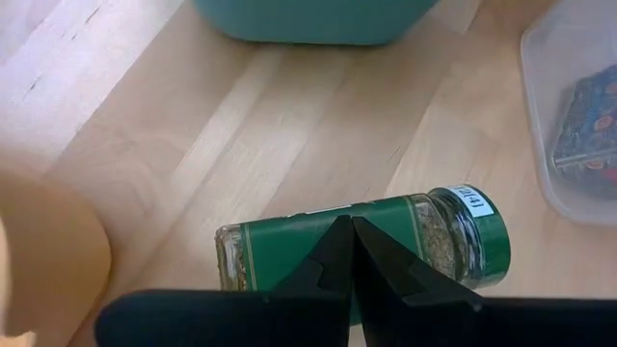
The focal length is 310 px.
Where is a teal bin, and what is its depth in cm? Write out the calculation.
Pixel: (324, 22)
Edge pixels: (211, 22), (414, 22)
Size in the image = 414 − 211 = 203 px
Actual size ≈ 9.5 cm
Depth = focal length × actual size / size in the image = 310 × 9.5 / 203 = 14.5 cm
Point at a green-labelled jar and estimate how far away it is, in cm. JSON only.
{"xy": [444, 222], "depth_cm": 11.4}
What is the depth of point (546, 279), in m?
0.158
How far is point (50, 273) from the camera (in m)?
0.088
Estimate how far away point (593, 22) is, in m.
0.139
